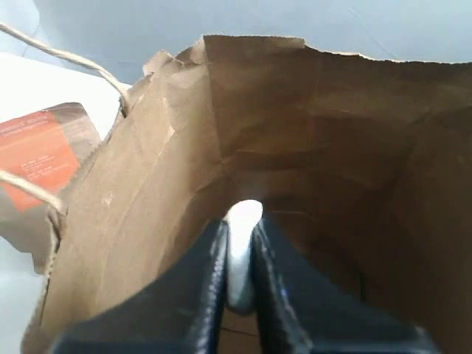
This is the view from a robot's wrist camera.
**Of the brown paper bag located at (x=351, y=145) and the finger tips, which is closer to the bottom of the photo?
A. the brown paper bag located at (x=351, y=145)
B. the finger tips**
B

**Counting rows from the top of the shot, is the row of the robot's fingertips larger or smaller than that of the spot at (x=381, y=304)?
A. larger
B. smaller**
B

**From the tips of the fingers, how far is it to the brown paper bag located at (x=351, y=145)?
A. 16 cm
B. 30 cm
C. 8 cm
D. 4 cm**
A

